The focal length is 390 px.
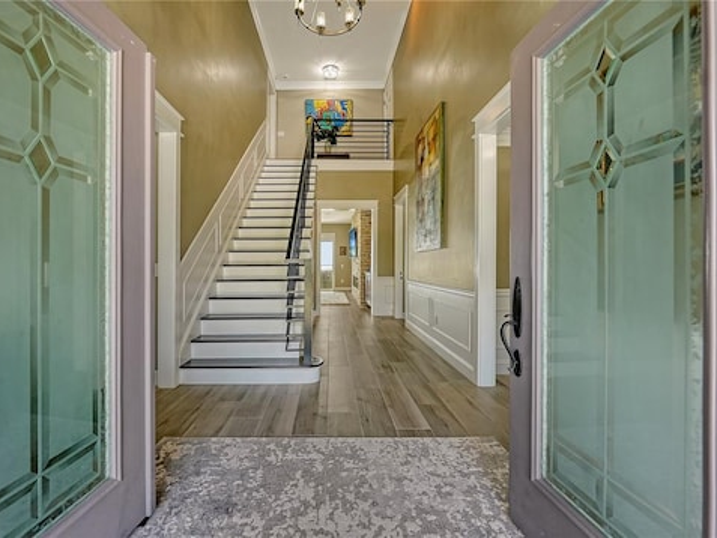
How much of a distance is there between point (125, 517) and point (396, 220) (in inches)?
265

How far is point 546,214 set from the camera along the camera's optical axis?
1429 mm

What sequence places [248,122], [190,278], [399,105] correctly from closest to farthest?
[190,278] → [248,122] → [399,105]

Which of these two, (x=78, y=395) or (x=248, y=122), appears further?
(x=248, y=122)

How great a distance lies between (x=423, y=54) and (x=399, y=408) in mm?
4715

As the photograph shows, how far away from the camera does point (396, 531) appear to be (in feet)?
4.88

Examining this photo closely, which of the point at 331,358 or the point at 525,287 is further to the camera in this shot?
the point at 331,358

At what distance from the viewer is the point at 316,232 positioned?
21.2 ft

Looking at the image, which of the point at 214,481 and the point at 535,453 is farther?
the point at 214,481

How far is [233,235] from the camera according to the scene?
208 inches

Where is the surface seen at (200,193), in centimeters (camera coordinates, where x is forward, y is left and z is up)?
(393, 166, 79)

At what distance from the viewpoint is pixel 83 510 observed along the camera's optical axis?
44.0 inches

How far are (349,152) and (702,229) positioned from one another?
8.98 meters

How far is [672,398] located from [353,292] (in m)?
12.6

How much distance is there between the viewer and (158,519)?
4.81 ft

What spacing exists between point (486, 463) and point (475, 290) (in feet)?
5.25

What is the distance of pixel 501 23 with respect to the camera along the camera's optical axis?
287 centimetres

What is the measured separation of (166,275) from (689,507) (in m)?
3.15

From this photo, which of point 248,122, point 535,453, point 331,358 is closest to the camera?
point 535,453

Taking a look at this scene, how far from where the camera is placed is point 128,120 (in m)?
1.33

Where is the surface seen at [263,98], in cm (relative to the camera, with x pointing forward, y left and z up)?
(766, 192, 341)

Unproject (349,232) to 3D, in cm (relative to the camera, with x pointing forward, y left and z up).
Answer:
(1637, 45, 155)

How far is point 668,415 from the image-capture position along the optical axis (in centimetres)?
100
